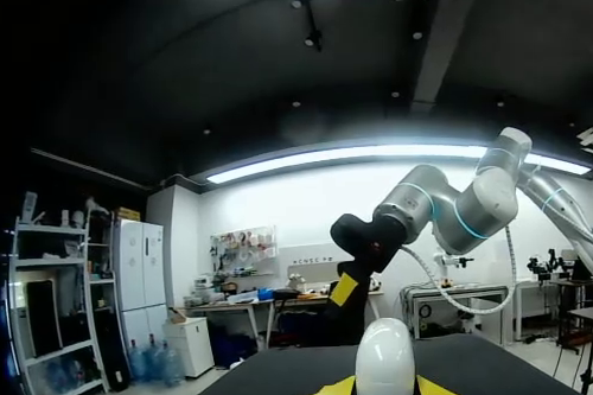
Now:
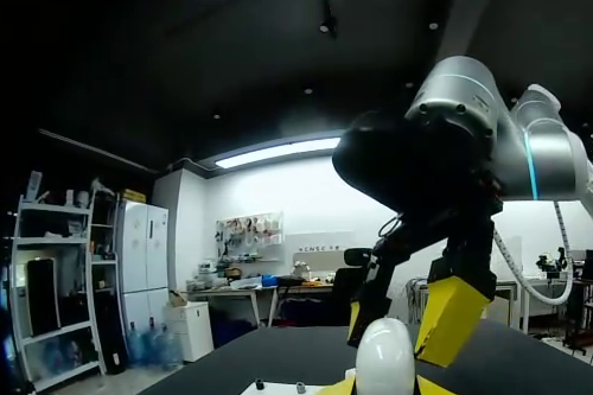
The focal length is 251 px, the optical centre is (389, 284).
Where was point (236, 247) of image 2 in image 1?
[231, 261]
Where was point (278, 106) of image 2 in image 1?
[266, 120]
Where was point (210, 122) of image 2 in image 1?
[200, 138]
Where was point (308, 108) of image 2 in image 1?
[297, 121]
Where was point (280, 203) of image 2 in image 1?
[272, 217]
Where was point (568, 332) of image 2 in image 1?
[561, 332]
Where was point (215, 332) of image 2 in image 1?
[214, 347]
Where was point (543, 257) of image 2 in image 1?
[534, 260]
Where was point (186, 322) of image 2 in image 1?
[186, 338]
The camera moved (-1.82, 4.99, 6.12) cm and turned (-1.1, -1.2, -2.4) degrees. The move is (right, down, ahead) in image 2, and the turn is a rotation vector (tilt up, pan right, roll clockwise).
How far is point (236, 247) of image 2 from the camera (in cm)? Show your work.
Match in image 1: (231, 261)
Lens distortion: too large to triangulate
Estimated depth ~ 303.9 cm
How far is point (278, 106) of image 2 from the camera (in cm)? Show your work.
Match in image 1: (266, 120)
Lens distortion: too large to triangulate
Estimated depth ~ 241.6 cm
